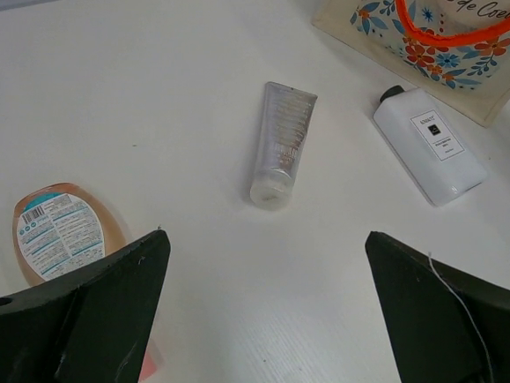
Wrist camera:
Input: What would you say the width of the white bottle at [440, 162] is? Roughly is fine.
Output: Best guess: 8 cm.
Input: What length does the white bottle at [440, 162] have? Roughly is fine.
Output: I'd put the white bottle at [440, 162] at 18 cm.
Input: How much is the width of the tube at [289, 106]? Roughly is fine.
Output: Somewhere near 5 cm.
Input: I'd like the distance from the camera to the white bottle at [440, 162]. Roughly is fine.
Output: I'd estimate 44 cm.
